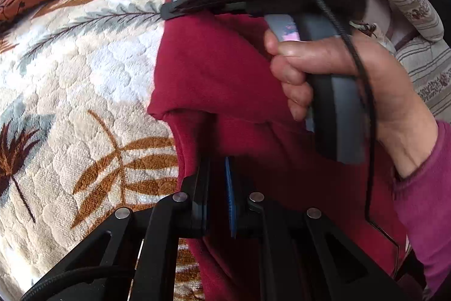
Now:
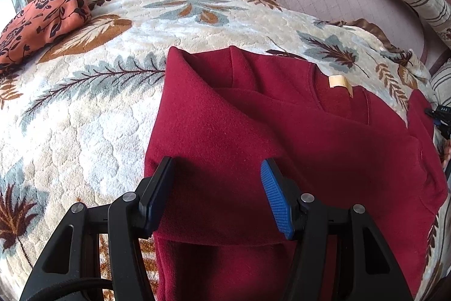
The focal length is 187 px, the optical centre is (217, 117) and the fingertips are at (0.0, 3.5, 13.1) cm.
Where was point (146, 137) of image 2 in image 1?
[153, 56]
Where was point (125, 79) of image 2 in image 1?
[130, 18]
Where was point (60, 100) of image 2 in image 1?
[64, 39]
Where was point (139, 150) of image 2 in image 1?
[149, 65]
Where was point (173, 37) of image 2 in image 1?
out of view
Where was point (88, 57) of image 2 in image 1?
[89, 6]
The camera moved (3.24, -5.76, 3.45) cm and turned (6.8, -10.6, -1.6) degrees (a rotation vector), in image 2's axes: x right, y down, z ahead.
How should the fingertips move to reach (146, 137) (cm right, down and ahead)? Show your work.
Match in image 1: (153, 56)
Lens distortion: too large to triangulate
Depth ~ 15.0 cm
Right of the camera ~ -6.0 cm
Down from the camera ~ 1.7 cm
Offset = (right, down, depth) - fingertips = (-6.0, 1.7, 15.0) - (0.0, 3.5, 13.1) = (-6.0, -1.8, 1.9) cm
Between the fingers? no
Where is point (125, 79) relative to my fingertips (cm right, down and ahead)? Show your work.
Match in image 1: (130, 18)
Lens distortion: too large to triangulate
Depth ~ 18.0 cm
Right of the camera ~ -9.8 cm
Down from the camera ~ -4.1 cm
Offset = (right, down, depth) - fingertips = (-9.8, -4.1, 18.0) - (0.0, 3.5, 13.1) = (-9.8, -7.6, 4.9) cm
Between the fingers? no
